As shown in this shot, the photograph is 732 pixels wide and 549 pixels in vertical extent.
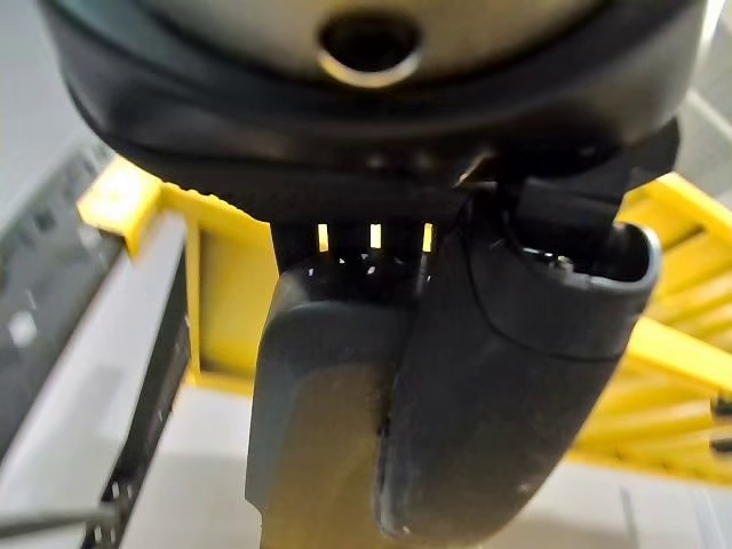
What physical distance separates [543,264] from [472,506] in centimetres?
5.9

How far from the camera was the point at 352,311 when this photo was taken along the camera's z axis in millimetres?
81

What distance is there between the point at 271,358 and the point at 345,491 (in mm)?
46

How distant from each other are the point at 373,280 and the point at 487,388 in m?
0.036

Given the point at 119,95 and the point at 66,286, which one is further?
the point at 66,286

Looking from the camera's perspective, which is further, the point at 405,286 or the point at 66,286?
the point at 66,286

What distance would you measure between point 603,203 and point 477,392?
0.130 feet

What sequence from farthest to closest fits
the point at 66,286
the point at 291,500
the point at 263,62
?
the point at 66,286 → the point at 291,500 → the point at 263,62

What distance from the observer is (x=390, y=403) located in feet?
0.280

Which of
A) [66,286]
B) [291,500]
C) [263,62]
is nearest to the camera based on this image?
[263,62]

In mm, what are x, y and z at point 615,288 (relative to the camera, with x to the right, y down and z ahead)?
(36, 0, 55)

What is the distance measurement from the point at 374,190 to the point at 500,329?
0.109 feet

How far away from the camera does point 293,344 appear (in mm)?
86

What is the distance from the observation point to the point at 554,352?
6.0 centimetres

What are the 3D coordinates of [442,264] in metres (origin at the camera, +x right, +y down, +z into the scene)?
(0.012, -0.005, 0.072)

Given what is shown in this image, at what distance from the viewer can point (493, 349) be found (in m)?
0.063

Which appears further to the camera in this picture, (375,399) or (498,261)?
(375,399)

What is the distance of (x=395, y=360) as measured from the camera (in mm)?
83

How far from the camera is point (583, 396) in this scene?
0.212ft

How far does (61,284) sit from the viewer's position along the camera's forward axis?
0.618 feet

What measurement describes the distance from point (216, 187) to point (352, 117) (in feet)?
0.095

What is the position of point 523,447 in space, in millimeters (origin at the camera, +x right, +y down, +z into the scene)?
(28, 32, 71)

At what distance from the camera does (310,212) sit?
0.070 meters
